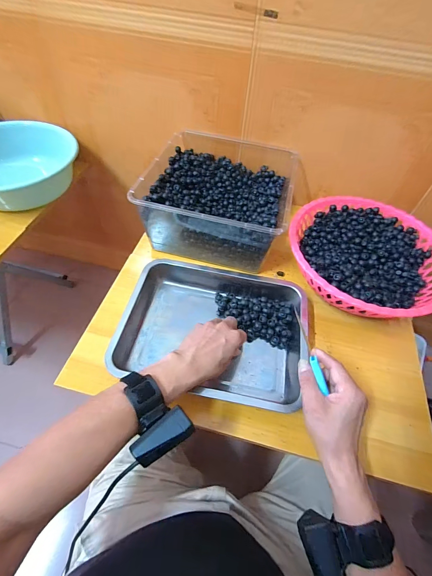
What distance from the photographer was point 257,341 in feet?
1.719

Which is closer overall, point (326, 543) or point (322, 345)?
point (326, 543)

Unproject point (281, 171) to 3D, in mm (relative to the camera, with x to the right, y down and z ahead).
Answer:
(158, -279, 689)

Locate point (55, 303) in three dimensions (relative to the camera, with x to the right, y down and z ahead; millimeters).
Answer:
(-665, 65, 1193)

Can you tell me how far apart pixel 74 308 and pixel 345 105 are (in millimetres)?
1167

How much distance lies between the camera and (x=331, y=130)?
647mm

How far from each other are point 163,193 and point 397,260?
1.622 ft

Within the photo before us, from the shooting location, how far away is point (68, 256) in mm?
1150

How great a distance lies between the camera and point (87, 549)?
1.292 ft

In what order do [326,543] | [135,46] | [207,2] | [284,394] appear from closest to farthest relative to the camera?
[326,543]
[284,394]
[207,2]
[135,46]

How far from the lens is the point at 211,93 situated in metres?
0.627

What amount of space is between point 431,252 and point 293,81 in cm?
44.2

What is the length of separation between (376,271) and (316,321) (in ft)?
0.496

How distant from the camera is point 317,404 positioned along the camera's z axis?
0.355m

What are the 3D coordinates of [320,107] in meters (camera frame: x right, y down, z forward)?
(0.225, -0.390, 0.620)

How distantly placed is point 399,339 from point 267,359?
252 millimetres

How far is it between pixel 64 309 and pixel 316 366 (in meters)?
1.135

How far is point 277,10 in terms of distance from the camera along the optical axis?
1.657ft

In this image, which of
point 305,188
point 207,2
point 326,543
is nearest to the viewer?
point 326,543

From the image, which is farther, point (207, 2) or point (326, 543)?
point (207, 2)

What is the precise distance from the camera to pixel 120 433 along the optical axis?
324mm

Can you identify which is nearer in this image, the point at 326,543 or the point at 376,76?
the point at 326,543

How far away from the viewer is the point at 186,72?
616 mm
